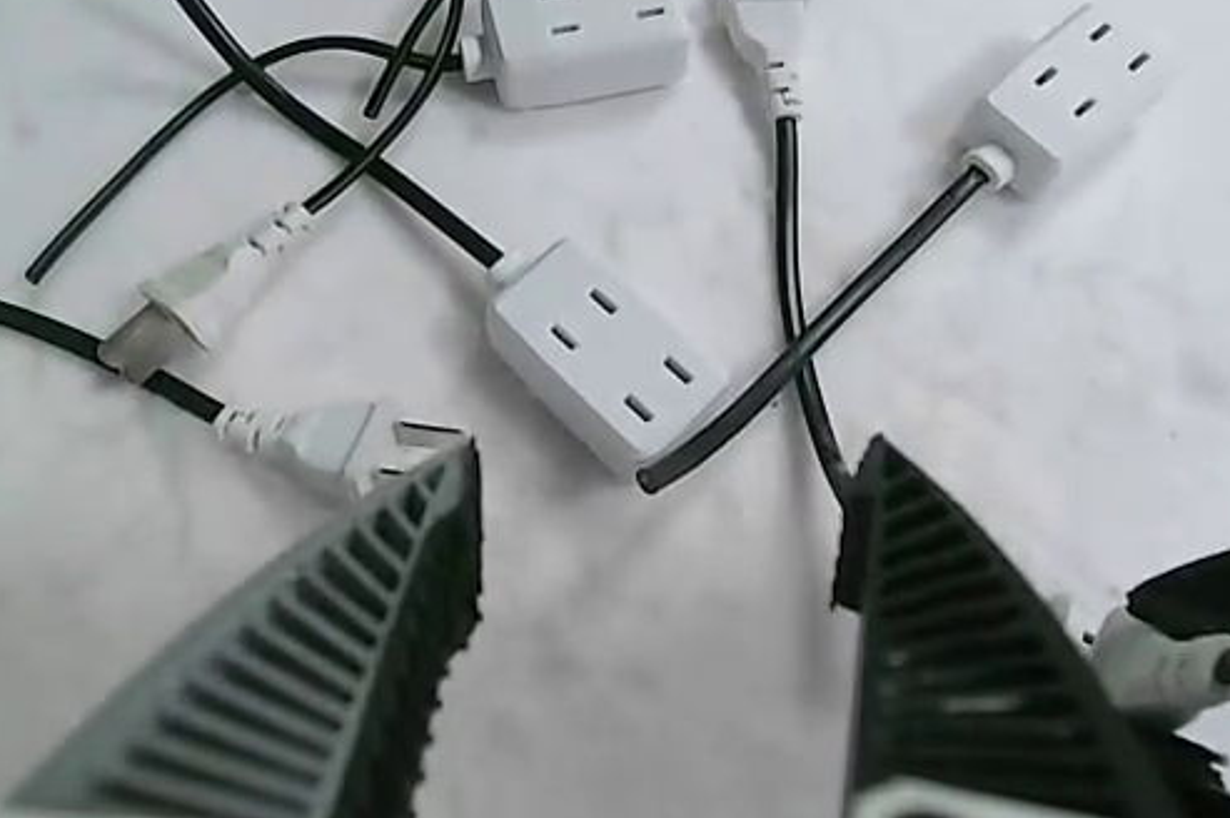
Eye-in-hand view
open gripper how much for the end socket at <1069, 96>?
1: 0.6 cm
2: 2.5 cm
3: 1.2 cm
2
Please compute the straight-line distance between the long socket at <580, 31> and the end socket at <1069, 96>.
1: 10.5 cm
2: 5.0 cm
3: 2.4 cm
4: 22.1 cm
1
